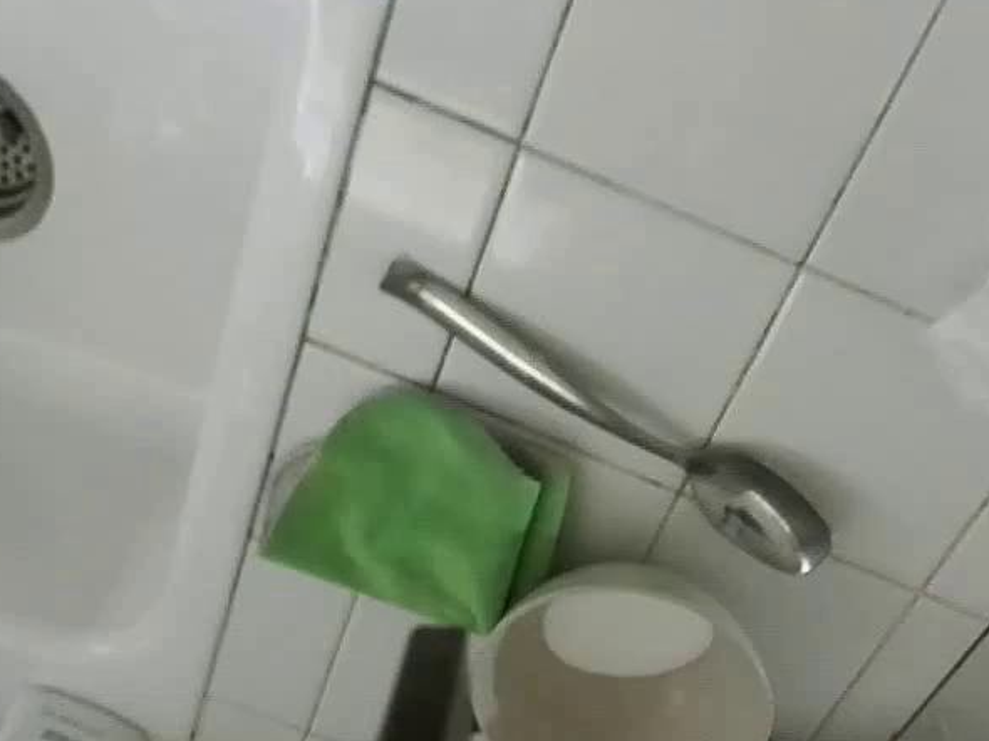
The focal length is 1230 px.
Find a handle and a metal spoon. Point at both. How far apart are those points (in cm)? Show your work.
Handle: pixel (411, 284), depth: about 47.4 cm
Metal spoon: pixel (755, 507), depth: about 49.0 cm
Offset across the image: about 16.0 cm
Depth offset = 49.0 - 47.4 = 1.6 cm
Straight-line distance = sqrt(offset across the image^2 + depth offset^2) = sqrt(16.0^2 + 1.6^2) = 16.1 cm
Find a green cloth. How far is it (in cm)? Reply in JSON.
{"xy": [404, 518], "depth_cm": 52.0}
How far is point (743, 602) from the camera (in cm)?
54.4
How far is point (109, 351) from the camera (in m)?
0.762
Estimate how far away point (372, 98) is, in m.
0.440
